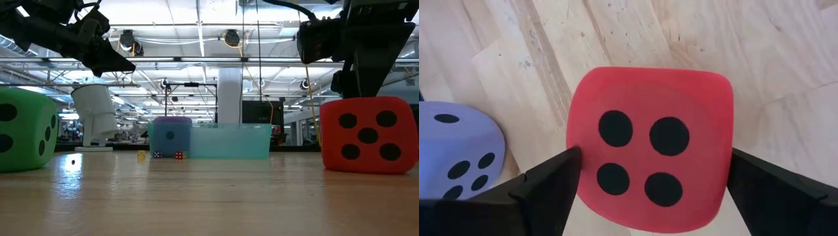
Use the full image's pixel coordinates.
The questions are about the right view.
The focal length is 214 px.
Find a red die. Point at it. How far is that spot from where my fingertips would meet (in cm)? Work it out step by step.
Where the fingertips would meet: pixel (650, 156), depth ≈ 10.9 cm
Red die: pixel (649, 147), depth ≈ 9.2 cm
Forward = object depth − fingertip depth = 9.2 − 10.9 = -1.7 cm
Right of the fingertips ≈ -0.2 cm
Down from the fingertips ≈ -0.7 cm
Distance = √(forward² + right² + down²) = √((-1.7)² + (-0.2)² + (-0.7)²) = 1.8 cm
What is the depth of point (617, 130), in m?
0.094
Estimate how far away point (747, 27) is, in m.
0.110
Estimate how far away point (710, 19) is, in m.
0.113
